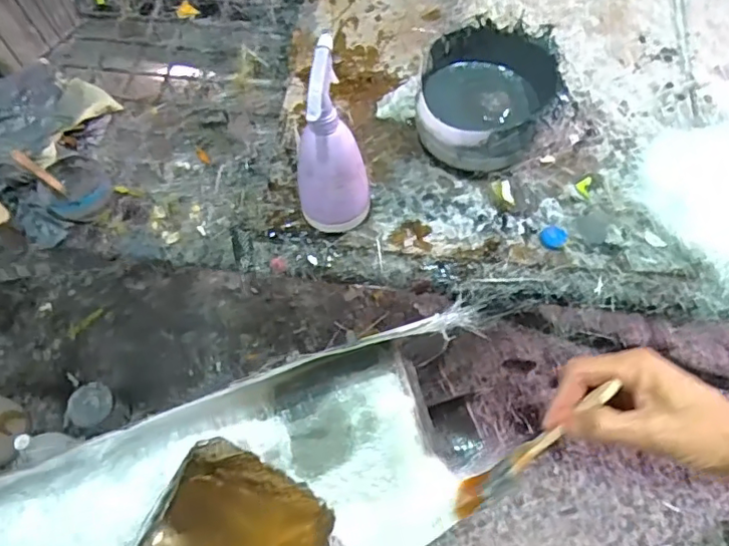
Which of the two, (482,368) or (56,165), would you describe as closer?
(56,165)

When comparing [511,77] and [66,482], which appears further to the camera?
[511,77]

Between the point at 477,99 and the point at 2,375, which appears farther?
the point at 2,375

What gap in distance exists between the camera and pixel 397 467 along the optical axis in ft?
1.557

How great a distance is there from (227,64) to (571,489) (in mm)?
1099

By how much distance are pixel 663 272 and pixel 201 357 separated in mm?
1072

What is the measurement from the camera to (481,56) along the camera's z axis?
2.489 ft

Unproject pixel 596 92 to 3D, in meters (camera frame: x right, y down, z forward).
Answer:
(0.321, -0.249, 0.809)

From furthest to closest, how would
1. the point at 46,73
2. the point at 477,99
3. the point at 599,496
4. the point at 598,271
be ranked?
the point at 599,496 > the point at 46,73 > the point at 477,99 > the point at 598,271

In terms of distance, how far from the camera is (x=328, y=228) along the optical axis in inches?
28.34

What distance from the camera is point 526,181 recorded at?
0.752 meters

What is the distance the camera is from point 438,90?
772mm

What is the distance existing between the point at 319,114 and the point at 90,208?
0.336m

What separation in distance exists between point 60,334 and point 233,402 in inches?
46.42

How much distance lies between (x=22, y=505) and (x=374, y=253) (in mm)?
437

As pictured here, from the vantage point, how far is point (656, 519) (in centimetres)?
124.8

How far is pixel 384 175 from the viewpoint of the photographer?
30.16 inches

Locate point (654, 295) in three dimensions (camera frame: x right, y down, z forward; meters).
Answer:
(0.338, 0.026, 0.682)

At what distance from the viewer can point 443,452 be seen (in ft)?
3.770

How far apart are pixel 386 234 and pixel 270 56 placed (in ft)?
1.166

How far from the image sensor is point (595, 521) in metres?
1.254

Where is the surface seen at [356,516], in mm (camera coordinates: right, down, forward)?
(-6, 195, 469)

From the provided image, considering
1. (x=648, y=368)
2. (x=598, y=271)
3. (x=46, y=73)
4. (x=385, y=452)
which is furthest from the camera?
(x=46, y=73)
